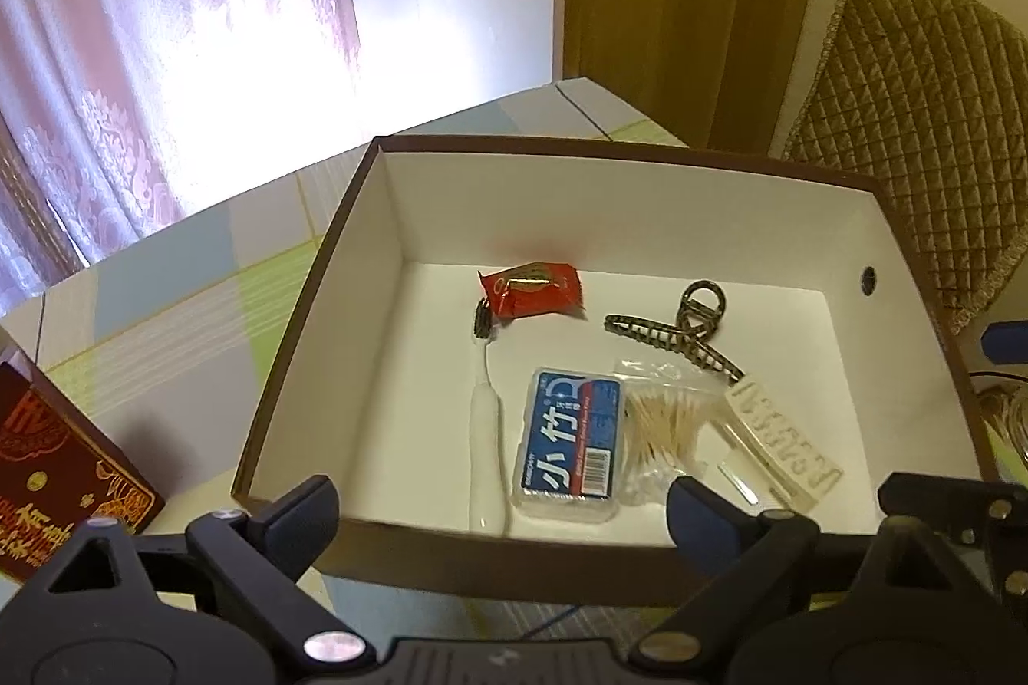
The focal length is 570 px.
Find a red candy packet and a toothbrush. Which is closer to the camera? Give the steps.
Red candy packet: at (532, 289), depth ≈ 38.1 cm
Toothbrush: at (489, 507), depth ≈ 30.9 cm
Comparison: 30.9 < 38.1
Closer: toothbrush
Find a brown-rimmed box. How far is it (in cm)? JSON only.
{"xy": [365, 400], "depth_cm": 35.7}
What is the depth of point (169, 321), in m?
0.407
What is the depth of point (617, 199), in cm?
36.3
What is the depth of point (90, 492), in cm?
24.8
